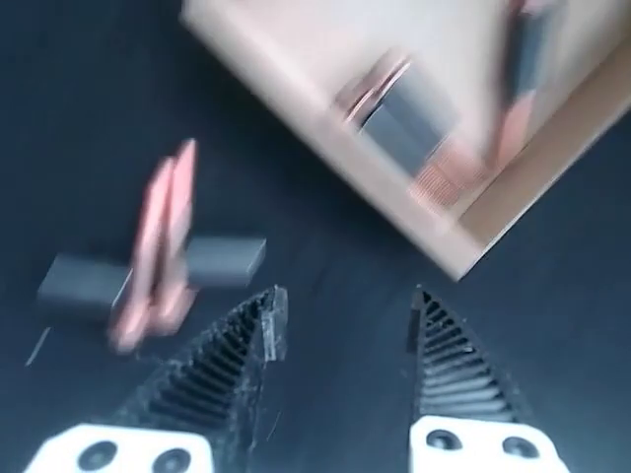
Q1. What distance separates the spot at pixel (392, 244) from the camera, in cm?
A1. About 23.0 centimeters.

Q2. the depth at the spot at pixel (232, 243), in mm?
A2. About 219 millimeters.

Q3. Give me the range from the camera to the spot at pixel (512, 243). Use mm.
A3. About 227 millimeters.

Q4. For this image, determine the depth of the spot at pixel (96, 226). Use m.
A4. About 0.212 meters.

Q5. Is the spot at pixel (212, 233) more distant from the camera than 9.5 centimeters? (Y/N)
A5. Y.

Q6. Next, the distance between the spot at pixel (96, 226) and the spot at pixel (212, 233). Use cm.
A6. About 5.3 centimeters.

